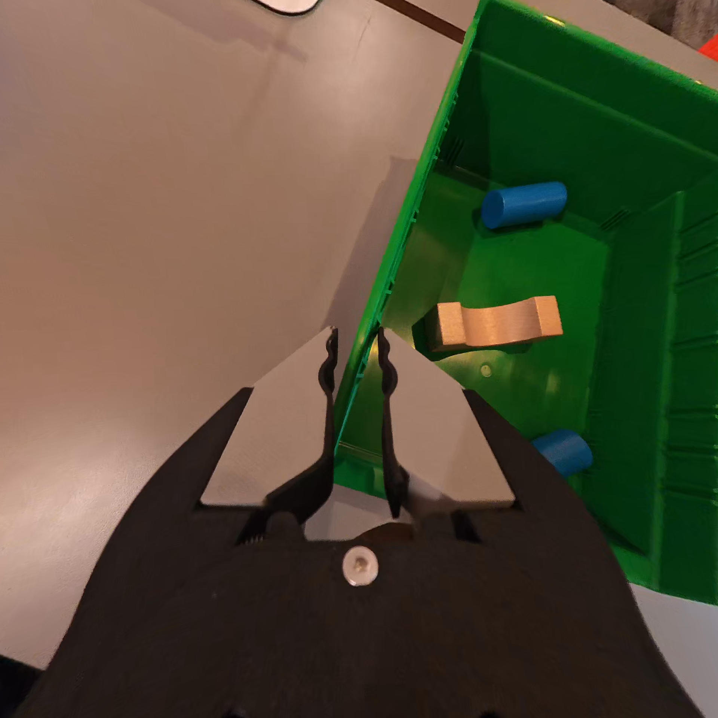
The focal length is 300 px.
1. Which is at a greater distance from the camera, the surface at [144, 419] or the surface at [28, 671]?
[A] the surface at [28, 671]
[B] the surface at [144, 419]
A
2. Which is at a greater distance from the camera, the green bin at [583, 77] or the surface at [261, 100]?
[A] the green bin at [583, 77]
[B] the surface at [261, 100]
B
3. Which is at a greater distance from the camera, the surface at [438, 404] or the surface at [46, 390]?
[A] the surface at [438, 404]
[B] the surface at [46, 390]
B
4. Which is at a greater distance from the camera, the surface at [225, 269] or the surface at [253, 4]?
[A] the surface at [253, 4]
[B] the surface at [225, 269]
A
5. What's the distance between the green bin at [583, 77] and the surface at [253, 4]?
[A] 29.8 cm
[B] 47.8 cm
A
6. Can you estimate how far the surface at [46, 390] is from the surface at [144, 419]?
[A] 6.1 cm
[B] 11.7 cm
A
